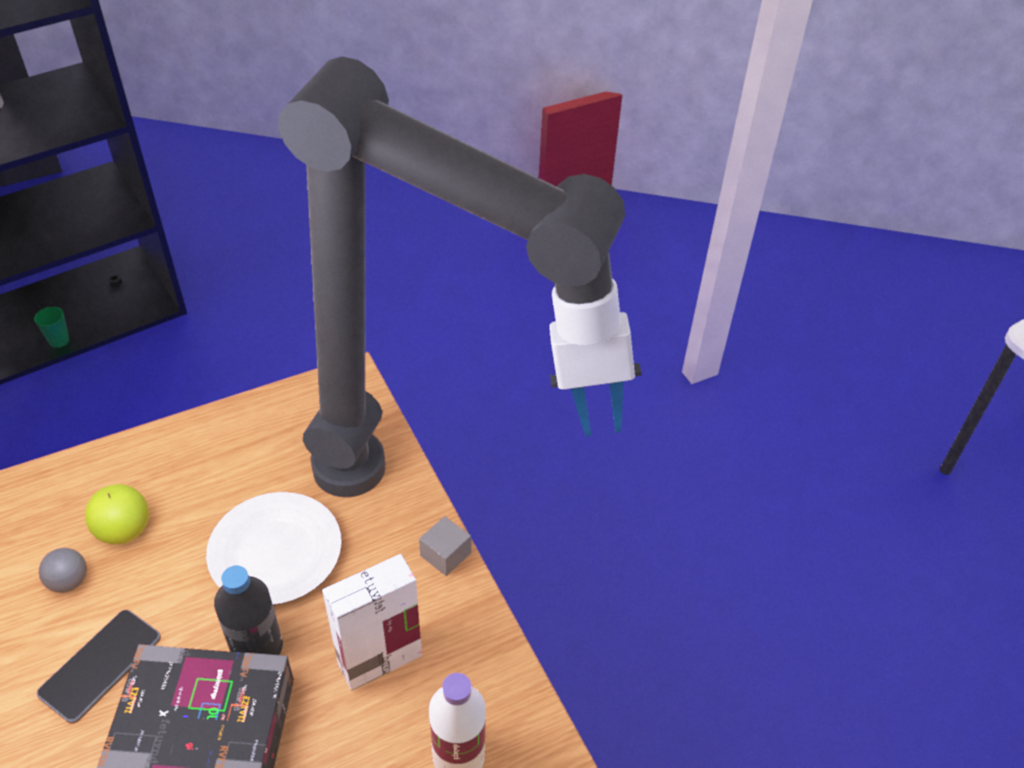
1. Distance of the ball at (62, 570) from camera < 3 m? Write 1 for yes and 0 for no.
1
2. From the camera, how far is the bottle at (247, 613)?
1.19 m
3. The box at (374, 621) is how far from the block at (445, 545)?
0.20 m
